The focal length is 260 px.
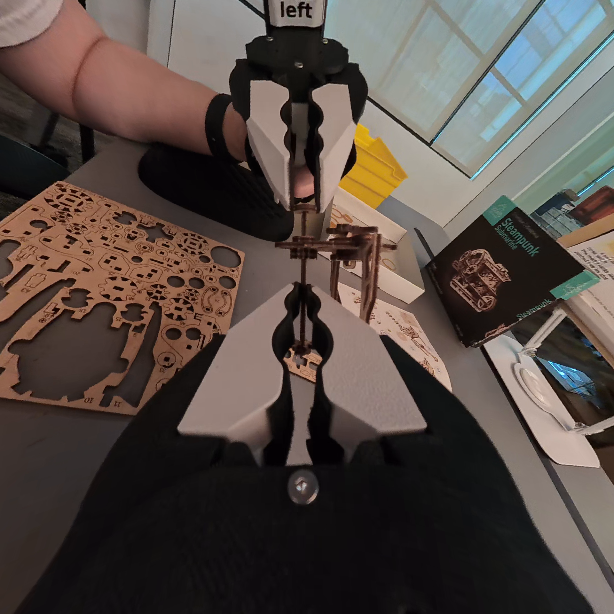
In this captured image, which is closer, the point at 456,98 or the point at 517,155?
the point at 456,98

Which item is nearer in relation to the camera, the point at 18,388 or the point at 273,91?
the point at 18,388

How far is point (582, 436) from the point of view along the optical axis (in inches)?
16.36

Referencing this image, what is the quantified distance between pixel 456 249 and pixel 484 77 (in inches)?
119.11

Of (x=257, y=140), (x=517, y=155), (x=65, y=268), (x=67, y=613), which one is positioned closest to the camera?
(x=67, y=613)

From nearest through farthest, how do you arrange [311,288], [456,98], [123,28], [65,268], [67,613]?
[67,613] < [311,288] < [65,268] < [123,28] < [456,98]

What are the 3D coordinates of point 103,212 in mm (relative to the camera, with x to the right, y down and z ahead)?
(-176, -82, 223)

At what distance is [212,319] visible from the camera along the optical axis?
8.34 inches

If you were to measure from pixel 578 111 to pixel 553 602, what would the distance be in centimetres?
390.2

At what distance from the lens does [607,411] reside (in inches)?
88.48

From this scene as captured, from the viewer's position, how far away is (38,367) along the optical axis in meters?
0.142

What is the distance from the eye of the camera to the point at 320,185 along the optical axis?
13.9cm

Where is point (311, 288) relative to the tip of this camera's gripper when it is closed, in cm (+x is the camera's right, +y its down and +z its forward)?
(0.4, 0.4, -2.8)

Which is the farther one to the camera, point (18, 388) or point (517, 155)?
point (517, 155)

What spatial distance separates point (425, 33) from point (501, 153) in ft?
4.660

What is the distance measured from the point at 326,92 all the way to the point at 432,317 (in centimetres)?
35.2

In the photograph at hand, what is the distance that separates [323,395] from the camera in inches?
2.87

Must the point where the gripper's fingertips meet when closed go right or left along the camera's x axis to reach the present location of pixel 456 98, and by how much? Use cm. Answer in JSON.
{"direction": "right", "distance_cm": 141.6}

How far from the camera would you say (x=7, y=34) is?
219 mm

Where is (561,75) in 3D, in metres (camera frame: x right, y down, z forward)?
(2.330, -2.116, 2.359)

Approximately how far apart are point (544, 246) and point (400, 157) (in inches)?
114.03

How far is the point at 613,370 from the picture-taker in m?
3.145

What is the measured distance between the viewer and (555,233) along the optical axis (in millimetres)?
2866

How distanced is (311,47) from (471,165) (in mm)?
3577

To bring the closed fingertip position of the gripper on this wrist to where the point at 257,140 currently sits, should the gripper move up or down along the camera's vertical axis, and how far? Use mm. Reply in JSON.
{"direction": "up", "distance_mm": 82}

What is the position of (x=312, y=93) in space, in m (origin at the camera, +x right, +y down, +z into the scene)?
(0.004, -0.137, 0.165)

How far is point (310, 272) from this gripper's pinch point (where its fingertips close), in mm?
177
